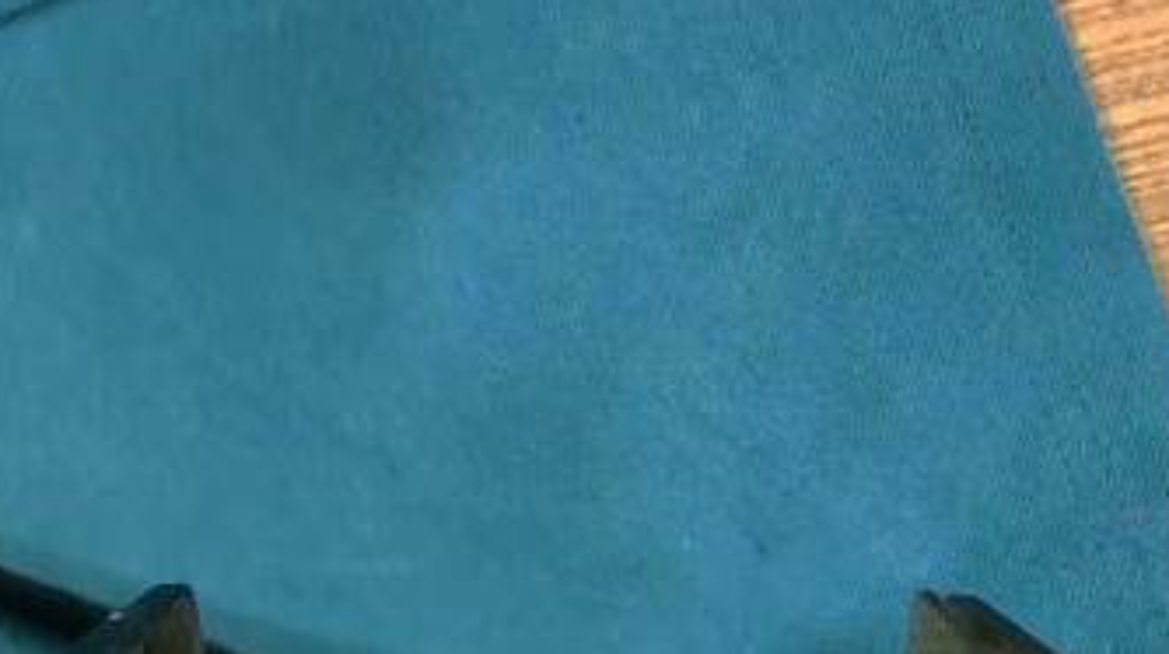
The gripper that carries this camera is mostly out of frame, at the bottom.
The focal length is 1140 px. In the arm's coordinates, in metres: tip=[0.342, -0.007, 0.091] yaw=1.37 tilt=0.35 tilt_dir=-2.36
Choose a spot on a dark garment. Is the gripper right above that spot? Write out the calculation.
Dark garment: at (285, 127)
Spot straight below the gripper: (763, 298)
Error right in the picture ≈ -0.091 m
Error up in the picture ≈ 0.024 m
Picture right, in the arm's axes = (cos(yaw), sin(yaw)) = (cos(1.37), sin(1.37)) = (0.199, 0.980)
Picture up, in the arm's axes = (-sin(yaw), cos(yaw)) = (-0.980, 0.199)
Move = error right × picture right + error up × picture up = -0.091 × (0.199, 0.980) + 0.024 × (-0.980, 0.199) = (-0.042, -0.084) m
Target = tip + move = (0.342, -0.007) + (-0.042, -0.084) = (0.300, -0.091) m
Distance to move = √((-0.042)² + (-0.084)²) = 0.094 m
Lined up (within 0.02 m)? 0.094 ≥ 0.02, so no
